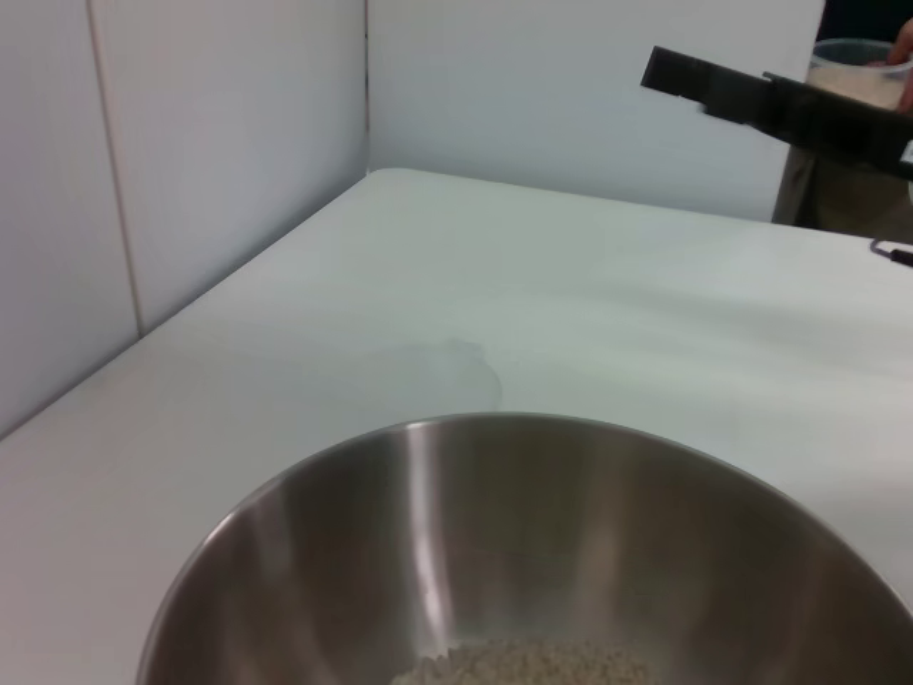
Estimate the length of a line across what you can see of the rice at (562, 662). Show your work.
Actual size ≈ 8.5 cm
Opposite edges: (420, 662), (641, 662)
Size in pixels = 641 − 420 = 221 px
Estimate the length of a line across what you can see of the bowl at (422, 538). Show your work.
Actual size ≈ 20.7 cm
Opposite edges: (199, 549), (849, 549)
Size in pixels = 849 − 199 = 650 px
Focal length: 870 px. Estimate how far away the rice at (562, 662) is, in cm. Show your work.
Distance = focal length × actual size / size in pixels = 870 × 8.5 / 221 = 33.5 cm
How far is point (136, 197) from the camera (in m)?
0.53
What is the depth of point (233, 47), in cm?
60.5
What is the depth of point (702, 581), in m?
0.32
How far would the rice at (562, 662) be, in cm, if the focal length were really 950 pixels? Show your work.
Distance = focal length × actual size / size in pixels = 950 × 8.5 / 221 = 36.5 cm
